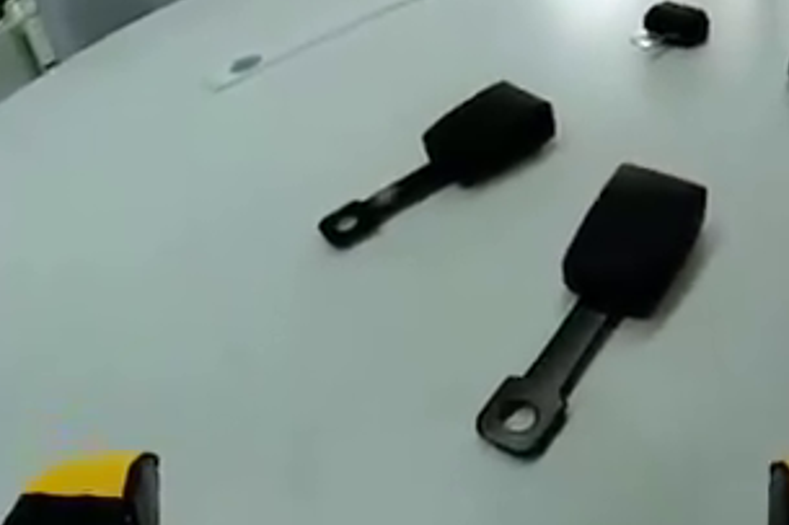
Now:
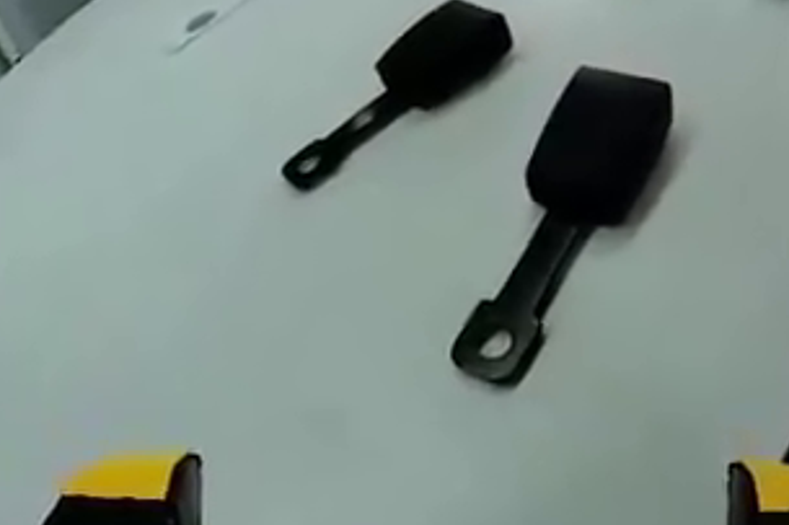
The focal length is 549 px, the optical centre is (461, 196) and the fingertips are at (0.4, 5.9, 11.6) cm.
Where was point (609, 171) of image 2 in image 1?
[642, 268]
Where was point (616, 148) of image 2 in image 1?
[651, 247]
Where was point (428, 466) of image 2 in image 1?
out of view
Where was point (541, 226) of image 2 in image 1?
[573, 312]
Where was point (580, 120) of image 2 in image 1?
[618, 215]
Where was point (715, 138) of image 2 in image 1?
[741, 240]
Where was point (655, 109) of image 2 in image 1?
[689, 210]
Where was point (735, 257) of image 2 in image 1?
[754, 355]
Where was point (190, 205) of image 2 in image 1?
[218, 245]
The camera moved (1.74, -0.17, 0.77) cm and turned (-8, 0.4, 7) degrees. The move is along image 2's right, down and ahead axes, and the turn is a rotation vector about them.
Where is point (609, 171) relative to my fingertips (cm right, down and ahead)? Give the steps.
Match in image 1: (642, 268)
Lens distortion: too large to triangulate
Depth by eye ≈ 22.6 cm
Right of the camera ≈ 6.3 cm
Down from the camera ≈ -1.1 cm
Offset = (right, down, depth) − fingertips = (6.3, -1.1, 22.6) − (0.4, 5.9, 11.6) = (5.9, -7.0, 11.0) cm
Would the fingertips close on that exact spot? no
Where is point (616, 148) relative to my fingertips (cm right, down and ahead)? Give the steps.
Match in image 1: (651, 247)
Lens distortion: too large to triangulate
Depth by eye ≈ 22.9 cm
Right of the camera ≈ 6.7 cm
Down from the camera ≈ -2.1 cm
Offset = (right, down, depth) − fingertips = (6.7, -2.1, 22.9) − (0.4, 5.9, 11.6) = (6.3, -8.0, 11.3) cm
Would the fingertips close on that exact spot? no
